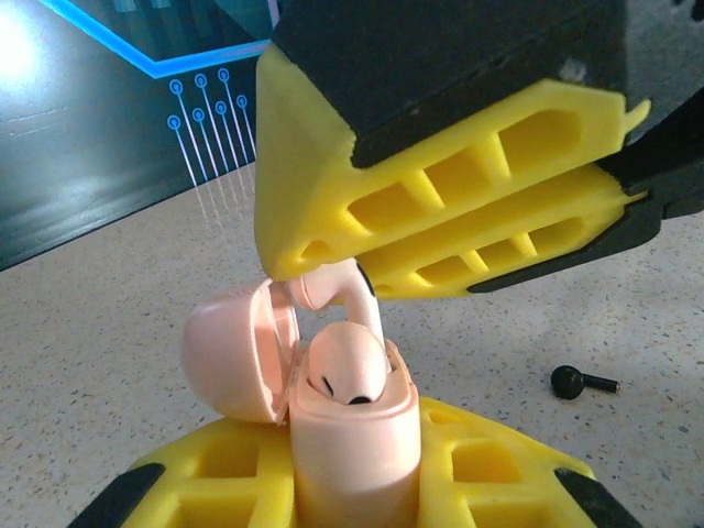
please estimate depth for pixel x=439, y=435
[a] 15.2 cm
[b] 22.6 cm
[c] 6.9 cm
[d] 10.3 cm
[c] 6.9 cm
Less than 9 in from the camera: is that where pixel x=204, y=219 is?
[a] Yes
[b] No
[b] No
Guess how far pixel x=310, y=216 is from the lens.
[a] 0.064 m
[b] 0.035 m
[a] 0.064 m
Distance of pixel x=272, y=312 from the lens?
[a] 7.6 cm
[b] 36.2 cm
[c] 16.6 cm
[a] 7.6 cm
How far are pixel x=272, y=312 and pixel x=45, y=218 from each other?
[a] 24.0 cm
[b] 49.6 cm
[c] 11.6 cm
[b] 49.6 cm
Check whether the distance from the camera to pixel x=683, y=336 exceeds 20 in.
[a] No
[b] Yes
[a] No
